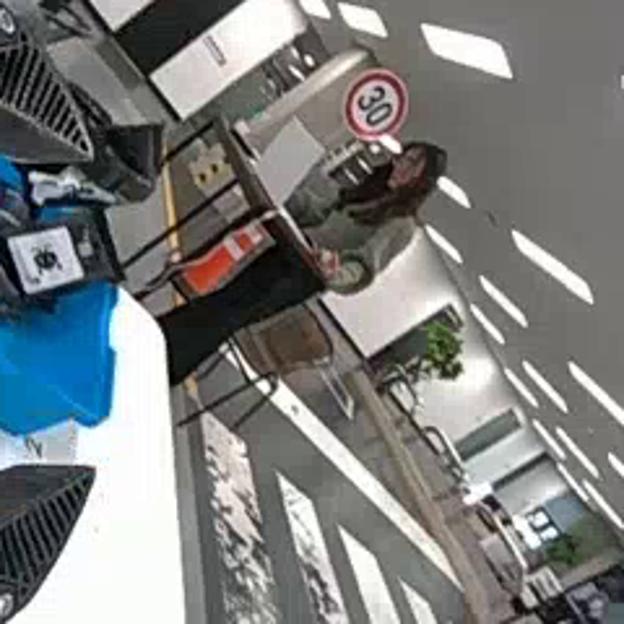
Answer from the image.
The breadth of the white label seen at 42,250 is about 6.0 centimeters.
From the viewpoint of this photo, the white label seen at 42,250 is 55.5 centimeters away.
